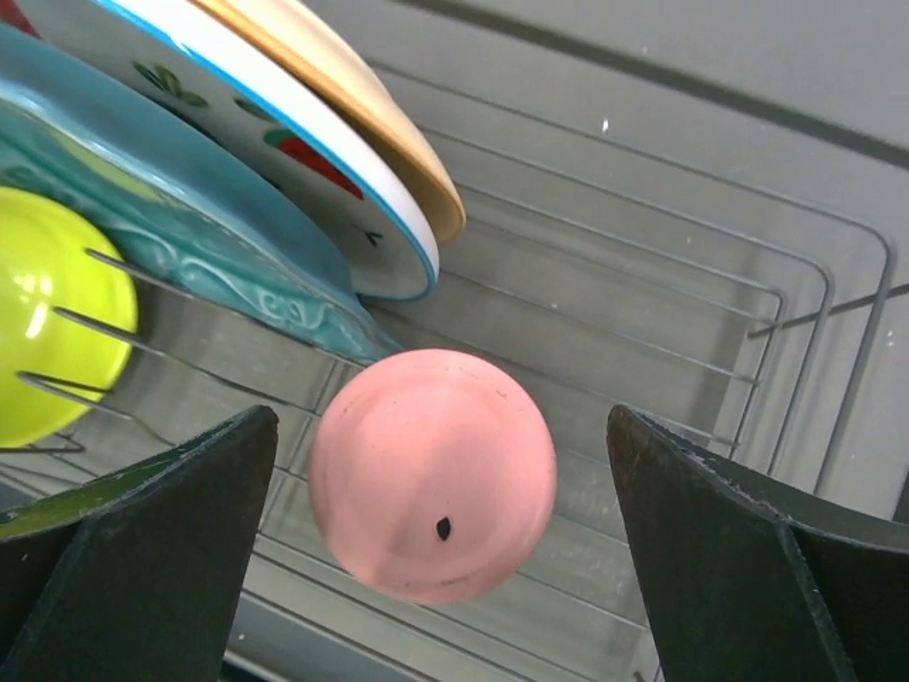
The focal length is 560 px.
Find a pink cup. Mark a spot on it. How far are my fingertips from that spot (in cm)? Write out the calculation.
Where the fingertips would meet: pixel (440, 421), depth ≈ 14.9 cm
Pink cup: pixel (433, 473), depth ≈ 13.4 cm
Forward = object depth - fingertip depth = 13.4 - 14.9 = -1.5 cm
Right of the fingertips ≈ -0.1 cm
Down from the fingertips ≈ 1.1 cm
Total distance = √(forward² + right² + down²) = √((-1.5)² + (-0.1)² + 1.1²) = 1.9 cm
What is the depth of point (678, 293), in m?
0.288
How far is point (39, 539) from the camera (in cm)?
6.4
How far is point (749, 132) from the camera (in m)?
0.299
